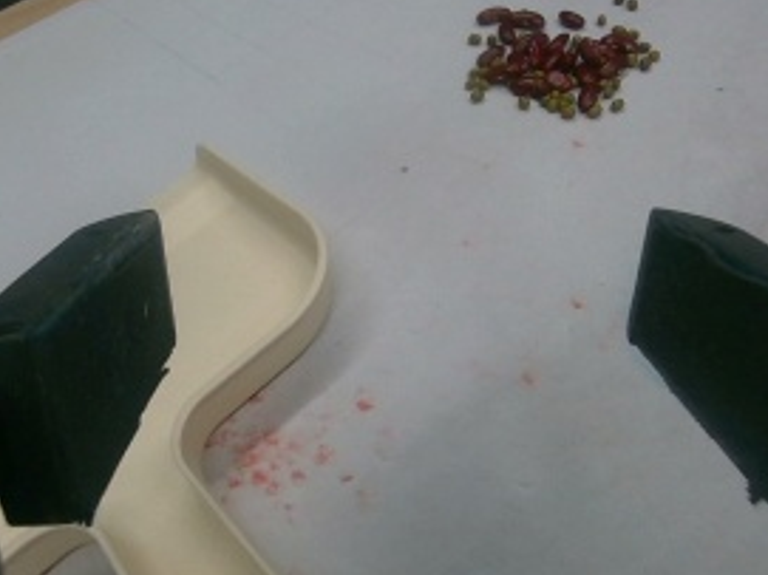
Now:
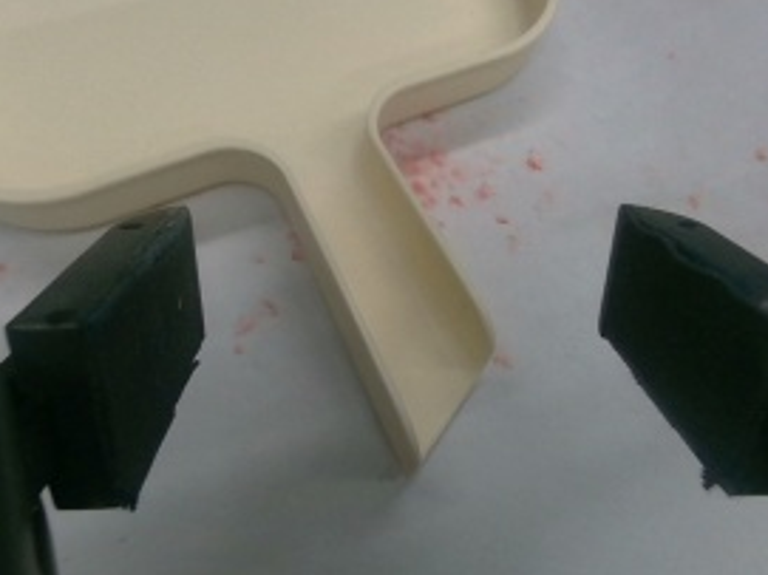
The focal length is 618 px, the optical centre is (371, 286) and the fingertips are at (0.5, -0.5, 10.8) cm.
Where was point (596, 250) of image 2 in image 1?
[448, 470]
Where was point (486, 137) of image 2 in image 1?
[312, 396]
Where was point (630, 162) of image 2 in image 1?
[456, 364]
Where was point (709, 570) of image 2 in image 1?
out of view
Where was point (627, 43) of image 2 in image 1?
[422, 249]
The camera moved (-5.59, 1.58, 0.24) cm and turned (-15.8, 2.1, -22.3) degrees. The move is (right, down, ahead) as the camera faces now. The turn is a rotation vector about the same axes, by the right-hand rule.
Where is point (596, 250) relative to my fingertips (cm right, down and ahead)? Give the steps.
Same point in image 1: (448, 470)
Lens distortion: small
Corrected for the turn = (448, 470) rotated by (15.8, -2.1, 22.3) degrees = (383, 308)
Disparity in x = 383 - 596 = -213 px
Pixels from centre = 383 - 371 = 12 px
Depth = (focal length * move right - pixels from centre * move ahead) / disparity = (618 * (-5.59) - 12 * 0.24) / (-213) = (-3454.62 - 2.88) / (-213) = -3457.5 / (-213) = 16.2 cm
Right of the camera = (x - centre x) * depth / focal length = (596 - 371) * 16.2 / 618 = 5.9 cm
Down from the camera = (y - centre y) * depth / focal length = (250 - 286) * 16.2 / 618 = -0.9 cm
Offset = (right, down, depth) - fingertips = (5.9, -0.9, 16.2) - (0.5, -0.5, 10.8) = (5.4, -0.4, 5.4) cm
Between the fingers? no
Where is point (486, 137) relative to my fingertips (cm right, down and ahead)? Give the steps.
Same point in image 1: (312, 396)
Lens distortion: small
Corrected for the turn = (312, 396) rotated by (15.8, -2.1, 22.3) degrees = (285, 194)
Disparity in x = 285 - 486 = -201 px
Pixels from centre = 285 - 371 = -86 px
Depth = (focal length * move right - pixels from centre * move ahead) / disparity = (618 * (-5.59) - (-86) * 0.24) / (-201) = (-3454.62 - (-20.64)) / (-201) = -3433.98 / (-201) = 17.1 cm
Right of the camera = (x - centre x) * depth / focal length = (486 - 371) * 17.1 / 618 = 3.2 cm
Down from the camera = (y - centre y) * depth / focal length = (137 - 286) * 17.1 / 618 = -4.1 cm
Offset = (right, down, depth) - fingertips = (3.2, -4.1, 17.1) - (0.5, -0.5, 10.8) = (2.7, -3.6, 6.3) cm
Between the fingers? no
